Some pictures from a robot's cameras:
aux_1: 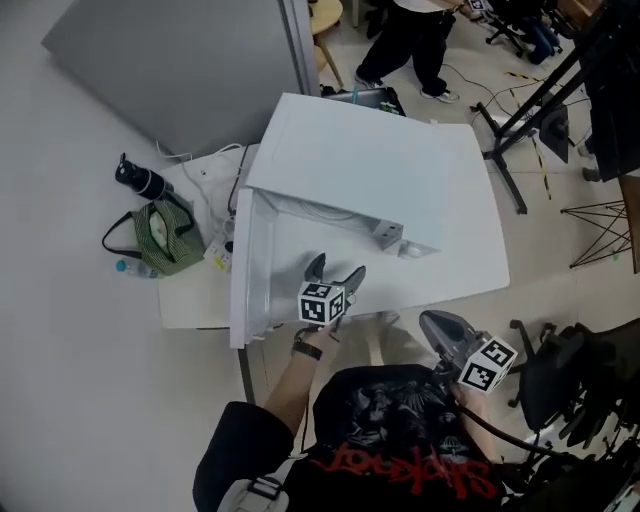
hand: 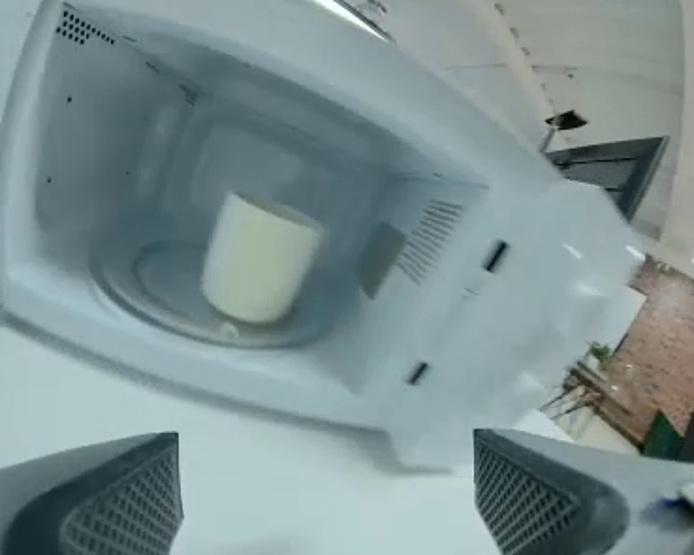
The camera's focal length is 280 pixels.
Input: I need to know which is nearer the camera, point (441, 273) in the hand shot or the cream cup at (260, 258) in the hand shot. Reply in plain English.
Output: Point (441, 273) in the hand shot is nearer.
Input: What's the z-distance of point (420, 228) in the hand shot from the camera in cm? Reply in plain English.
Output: Its depth is about 24.0 centimetres.
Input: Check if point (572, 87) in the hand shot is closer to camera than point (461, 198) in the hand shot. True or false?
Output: false
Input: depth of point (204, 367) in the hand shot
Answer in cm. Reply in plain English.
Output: That's 18.4 centimetres.
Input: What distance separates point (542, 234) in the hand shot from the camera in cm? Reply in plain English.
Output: 16.2 centimetres.
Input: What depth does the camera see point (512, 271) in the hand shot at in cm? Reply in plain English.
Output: Roughly 17.2 centimetres from the viewpoint.
